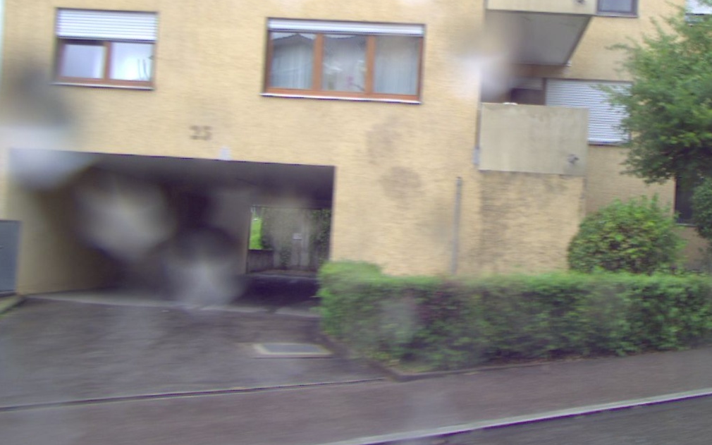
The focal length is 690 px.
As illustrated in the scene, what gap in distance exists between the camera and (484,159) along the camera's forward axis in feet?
40.6

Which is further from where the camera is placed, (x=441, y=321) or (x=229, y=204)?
(x=229, y=204)

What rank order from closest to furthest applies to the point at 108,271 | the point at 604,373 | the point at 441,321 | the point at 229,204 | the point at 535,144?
the point at 441,321
the point at 604,373
the point at 535,144
the point at 108,271
the point at 229,204

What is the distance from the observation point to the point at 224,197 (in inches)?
1014

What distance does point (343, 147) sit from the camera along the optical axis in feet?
41.8

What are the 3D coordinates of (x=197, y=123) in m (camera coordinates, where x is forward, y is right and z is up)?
(13.14, -2.89, 1.75)

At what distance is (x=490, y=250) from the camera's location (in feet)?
40.3

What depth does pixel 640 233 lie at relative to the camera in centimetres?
1032

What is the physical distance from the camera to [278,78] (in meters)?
13.5

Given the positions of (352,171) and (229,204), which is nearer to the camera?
(352,171)

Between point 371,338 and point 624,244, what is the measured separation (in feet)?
14.8

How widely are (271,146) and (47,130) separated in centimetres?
423

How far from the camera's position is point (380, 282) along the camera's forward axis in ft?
26.3

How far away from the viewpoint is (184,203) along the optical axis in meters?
21.5

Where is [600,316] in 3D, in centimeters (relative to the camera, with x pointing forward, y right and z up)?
(878, 320, -117)

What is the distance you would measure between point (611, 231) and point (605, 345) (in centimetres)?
205

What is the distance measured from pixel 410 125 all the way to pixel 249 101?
2.99 meters

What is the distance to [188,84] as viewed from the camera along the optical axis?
13.2 meters

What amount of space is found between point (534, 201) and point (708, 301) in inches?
136

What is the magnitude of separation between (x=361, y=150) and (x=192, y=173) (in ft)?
22.3

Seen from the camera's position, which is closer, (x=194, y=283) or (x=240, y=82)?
(x=240, y=82)

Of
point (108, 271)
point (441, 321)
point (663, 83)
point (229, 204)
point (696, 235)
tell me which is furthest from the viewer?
point (229, 204)

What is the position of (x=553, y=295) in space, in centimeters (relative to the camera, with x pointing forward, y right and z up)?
(841, 246, -88)
